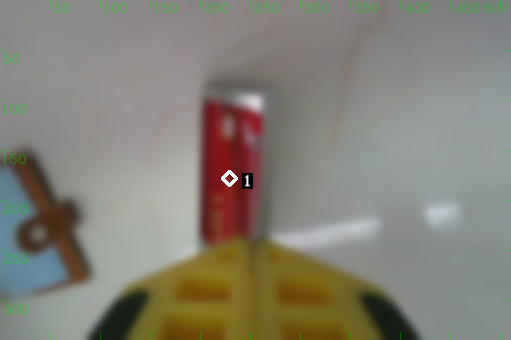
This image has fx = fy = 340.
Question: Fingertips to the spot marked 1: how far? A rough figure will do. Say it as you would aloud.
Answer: seventy-six millimetres

